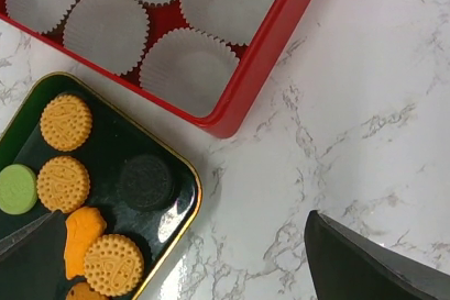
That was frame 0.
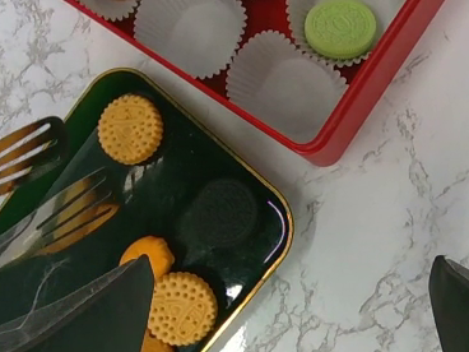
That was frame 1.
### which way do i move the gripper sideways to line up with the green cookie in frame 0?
left

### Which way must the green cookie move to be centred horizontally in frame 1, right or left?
left

